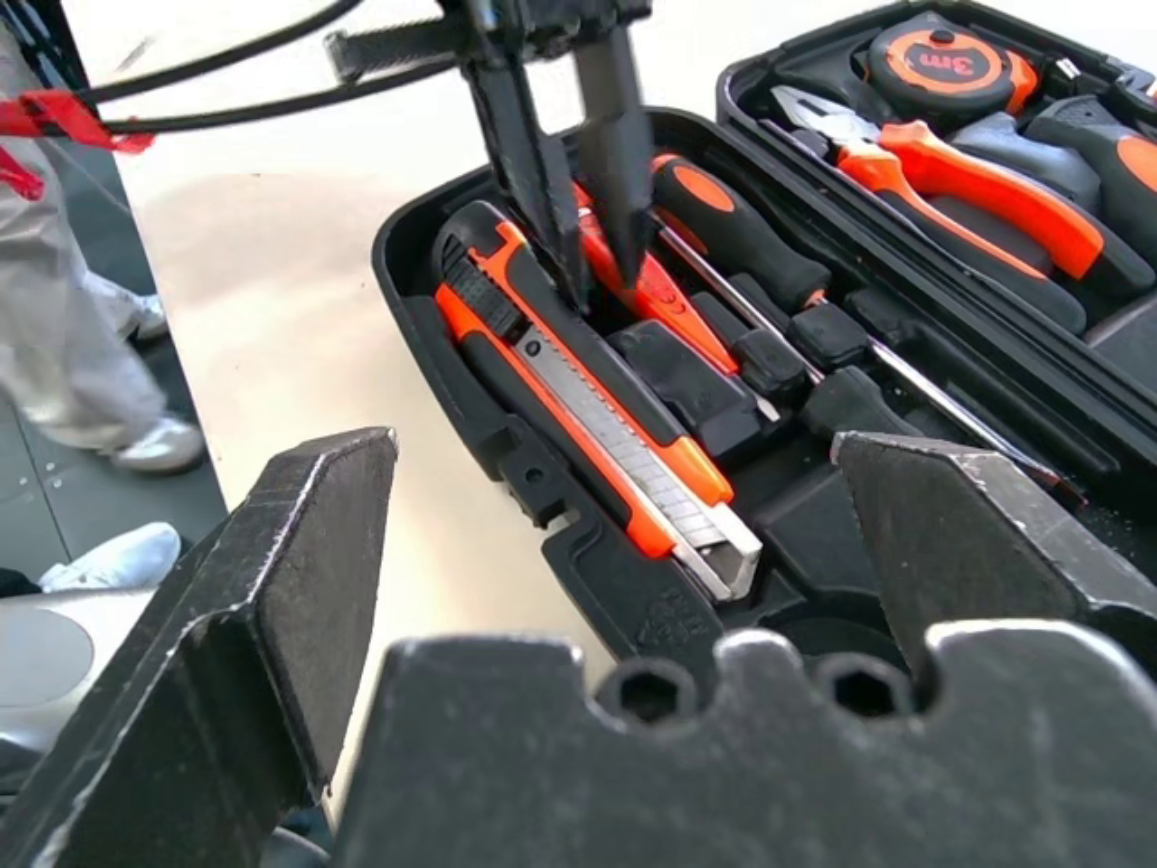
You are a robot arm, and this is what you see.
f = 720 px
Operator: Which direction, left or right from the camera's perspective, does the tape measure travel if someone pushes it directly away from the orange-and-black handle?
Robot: left
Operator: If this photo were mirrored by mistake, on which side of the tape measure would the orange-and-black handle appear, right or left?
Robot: left
